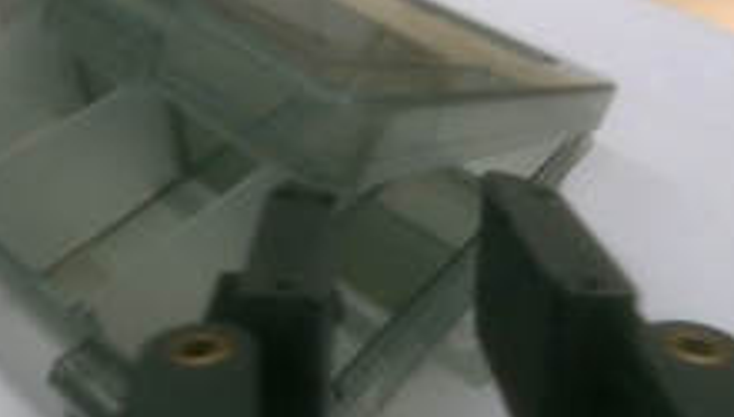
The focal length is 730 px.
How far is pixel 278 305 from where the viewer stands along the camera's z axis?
0.074 m

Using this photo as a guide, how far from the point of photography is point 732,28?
0.341m

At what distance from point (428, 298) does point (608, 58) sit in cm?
17.7

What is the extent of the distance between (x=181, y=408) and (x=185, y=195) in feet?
0.546

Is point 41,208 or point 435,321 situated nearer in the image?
point 435,321

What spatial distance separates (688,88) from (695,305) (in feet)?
0.339

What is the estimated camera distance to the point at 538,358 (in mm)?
77

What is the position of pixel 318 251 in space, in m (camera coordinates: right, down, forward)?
(-0.006, 0.005, 0.083)

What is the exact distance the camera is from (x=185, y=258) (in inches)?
6.18

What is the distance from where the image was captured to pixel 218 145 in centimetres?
21.5

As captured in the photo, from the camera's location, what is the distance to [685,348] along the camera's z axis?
0.232 feet

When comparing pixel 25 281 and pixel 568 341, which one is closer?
pixel 568 341

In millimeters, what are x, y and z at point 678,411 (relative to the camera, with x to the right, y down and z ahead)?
(26, 17, 61)

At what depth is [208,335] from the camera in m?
0.070

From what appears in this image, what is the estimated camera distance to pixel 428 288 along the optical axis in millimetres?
151

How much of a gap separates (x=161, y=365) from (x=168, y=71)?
0.165 feet

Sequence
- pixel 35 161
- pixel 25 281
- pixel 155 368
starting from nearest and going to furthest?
pixel 155 368, pixel 25 281, pixel 35 161

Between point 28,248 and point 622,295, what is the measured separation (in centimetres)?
16.4

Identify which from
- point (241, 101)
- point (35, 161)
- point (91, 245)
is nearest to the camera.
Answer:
point (241, 101)

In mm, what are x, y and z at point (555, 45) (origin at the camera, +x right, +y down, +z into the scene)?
(75, -66, 290)

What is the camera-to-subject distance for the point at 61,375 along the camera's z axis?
143 millimetres

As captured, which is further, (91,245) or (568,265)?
(91,245)

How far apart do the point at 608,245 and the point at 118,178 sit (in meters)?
0.146
